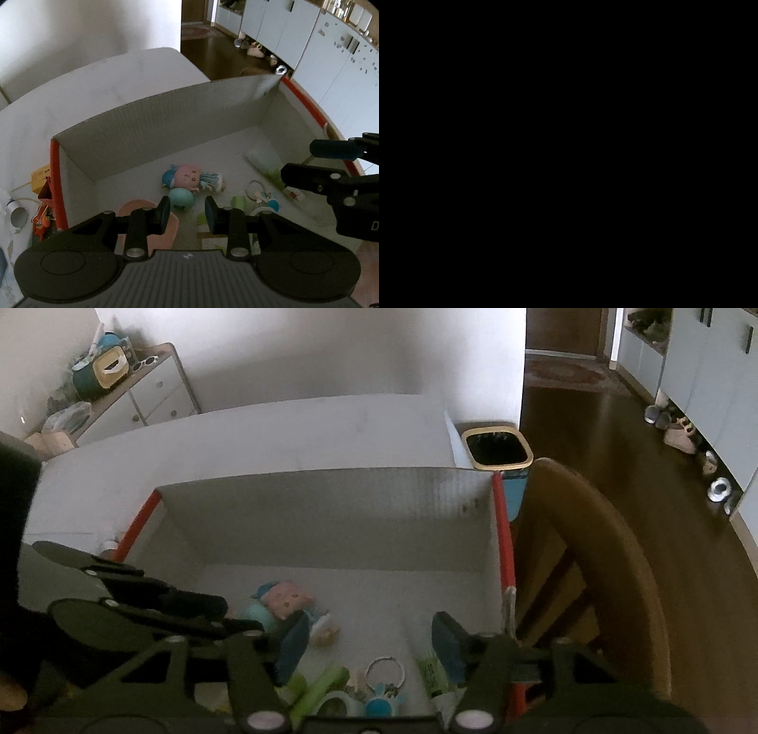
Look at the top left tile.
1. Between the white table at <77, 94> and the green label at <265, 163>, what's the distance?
36.6 centimeters
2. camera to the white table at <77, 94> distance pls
29.0 centimeters
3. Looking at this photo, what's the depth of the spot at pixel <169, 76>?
32.3 centimeters
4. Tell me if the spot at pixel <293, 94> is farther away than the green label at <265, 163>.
No
